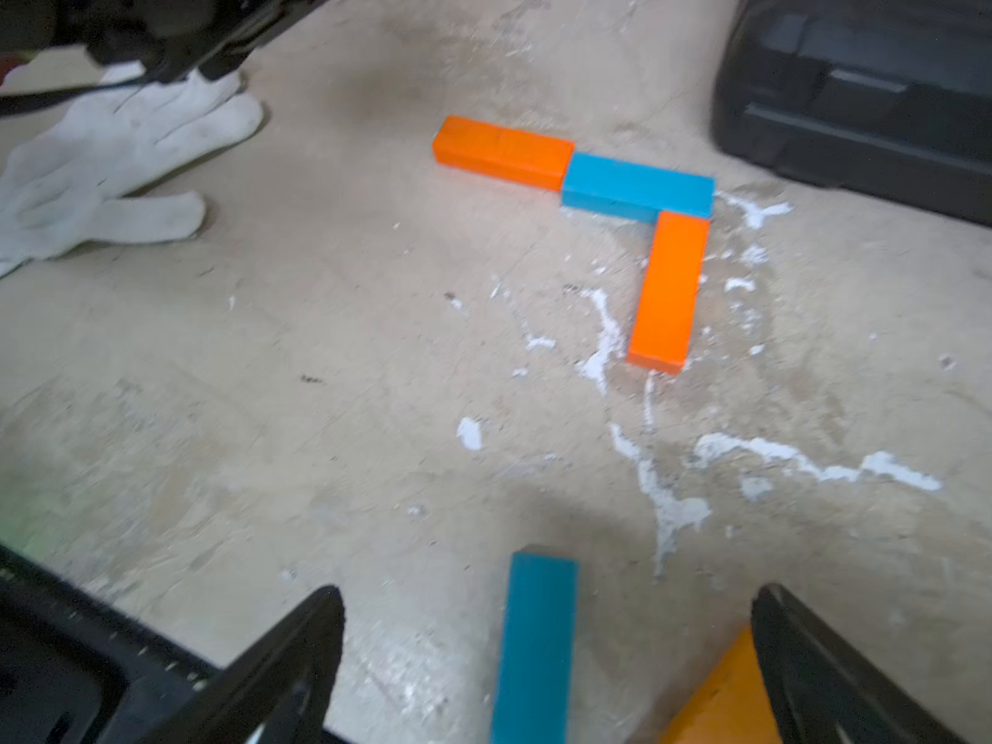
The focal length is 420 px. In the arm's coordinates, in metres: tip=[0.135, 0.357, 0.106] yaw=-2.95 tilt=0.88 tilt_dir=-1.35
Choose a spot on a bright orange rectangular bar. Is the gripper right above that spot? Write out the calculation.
Bright orange rectangular bar: at (725, 714)
Going straight down, the gripper lands at: (554, 590)
Gap right in the image ≈ 0.065 m
Gap up in the image ≈ -0.038 m
Image right, in the arm's axes = (cos(yaw), sin(yaw)) = (cos(-2.95), sin(-2.95)) = (-0.982, -0.190)
Image up, in the arm's axes = (-sin(yaw), cos(yaw)) = (0.190, -0.982)
Move = gap right · image right + gap up · image up = 0.065 · (-0.982, -0.190) + (-0.038) · (0.190, -0.982) = (-0.071, 0.025) m
Target = tip + move = (0.135, 0.357) + (-0.071, 0.025) = (0.064, 0.382) m
Distance to move = √((-0.071)² + 0.025²) = 0.075 m
Lined up (within 0.02 m)? 0.075 ≥ 0.02, so no
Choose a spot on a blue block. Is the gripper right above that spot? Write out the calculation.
Blue block: at (539, 615)
Going straight down, the gripper lands at: (554, 590)
Gap right in the image ≈ -0.006 m
Gap up in the image ≈ -0.009 m
Image right, in the arm's axes = (cos(yaw), sin(yaw)) = (cos(-2.95), sin(-2.95)) = (-0.982, -0.190)
Image up, in the arm's axes = (-sin(yaw), cos(yaw)) = (0.190, -0.982)
Move = gap right · image right + gap up · image up = -0.006 · (-0.982, -0.190) + (-0.009) · (0.190, -0.982) = (0.004, 0.010) m
Target = tip + move = (0.135, 0.357) + (0.004, 0.010) = (0.139, 0.367) m
Distance to move = √(0.004² + 0.010²) = 0.011 m
Lined up (within 0.02 m)? 0.011 < 0.02, so yes
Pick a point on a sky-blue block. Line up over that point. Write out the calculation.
Sky-blue block: at (614, 187)
Going straight down, the gripper lands at: (554, 590)
Gap right in the image ≈ 0.035 m
Gap up in the image ≈ 0.206 m
Image right, in the arm's axes = (cos(yaw), sin(yaw)) = (cos(-2.95), sin(-2.95)) = (-0.982, -0.190)
Image up, in the arm's axes = (-sin(yaw), cos(yaw)) = (0.190, -0.982)
Move = gap right · image right + gap up · image up = 0.035 · (-0.982, -0.190) + 0.206 · (0.190, -0.982) = (0.005, -0.209) m
Target = tip + move = (0.135, 0.357) + (0.005, -0.209) = (0.140, 0.148) m
Distance to move = √(0.005² + (-0.209)²) = 0.209 m
Lined up to begin with (within 0.02 m)? 0.209 ≥ 0.02, so no
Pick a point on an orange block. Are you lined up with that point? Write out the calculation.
Orange block: at (519, 156)
Going straight down, the gripper lands at: (554, 590)
Gap right in the image ≈ -0.024 m
Gap up in the image ≈ 0.231 m
Image right, in the arm's axes = (cos(yaw), sin(yaw)) = (cos(-2.95), sin(-2.95)) = (-0.982, -0.190)
Image up, in the arm's axes = (-sin(yaw), cos(yaw)) = (0.190, -0.982)
Move = gap right · image right + gap up · image up = -0.024 · (-0.982, -0.190) + 0.231 · (0.190, -0.982) = (0.067, -0.222) m
Target = tip + move = (0.135, 0.357) + (0.067, -0.222) = (0.202, 0.135) m
Distance to move = √(0.067² + (-0.222)²) = 0.232 m
Lined up (within 0.02 m)? 0.232 ≥ 0.02, so no
